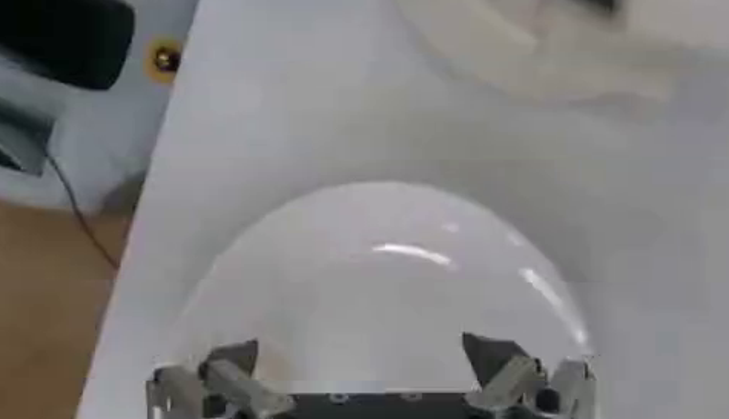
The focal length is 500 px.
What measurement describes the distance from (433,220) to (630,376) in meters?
0.202

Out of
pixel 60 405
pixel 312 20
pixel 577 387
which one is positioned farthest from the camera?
pixel 60 405

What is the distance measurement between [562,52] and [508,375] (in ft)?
0.655

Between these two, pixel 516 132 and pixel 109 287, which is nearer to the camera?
pixel 516 132

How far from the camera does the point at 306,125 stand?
15.23 inches

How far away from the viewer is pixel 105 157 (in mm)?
841

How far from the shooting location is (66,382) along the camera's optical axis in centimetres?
98.6

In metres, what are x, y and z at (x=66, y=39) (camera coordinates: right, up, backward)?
(-0.475, 0.271, -0.778)

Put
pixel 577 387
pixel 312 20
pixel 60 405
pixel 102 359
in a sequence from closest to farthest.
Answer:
1. pixel 577 387
2. pixel 102 359
3. pixel 312 20
4. pixel 60 405

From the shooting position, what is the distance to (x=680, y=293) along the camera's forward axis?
0.410 metres

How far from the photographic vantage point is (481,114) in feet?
1.337

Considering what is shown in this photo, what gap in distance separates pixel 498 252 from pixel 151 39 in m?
0.757

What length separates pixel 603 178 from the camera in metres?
0.414

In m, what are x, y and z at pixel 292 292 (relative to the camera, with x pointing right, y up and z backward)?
(-0.052, -0.060, -0.357)

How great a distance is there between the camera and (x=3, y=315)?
989mm

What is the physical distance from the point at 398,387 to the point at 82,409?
0.227m

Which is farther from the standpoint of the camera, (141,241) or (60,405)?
(60,405)

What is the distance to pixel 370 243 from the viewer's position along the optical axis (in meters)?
0.367

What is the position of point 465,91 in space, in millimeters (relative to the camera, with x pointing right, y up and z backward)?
(80, 94, -408)

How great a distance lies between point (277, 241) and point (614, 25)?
9.46 inches

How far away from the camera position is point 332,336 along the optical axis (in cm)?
36.3

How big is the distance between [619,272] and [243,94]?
1.074 feet

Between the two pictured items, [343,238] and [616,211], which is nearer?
[343,238]
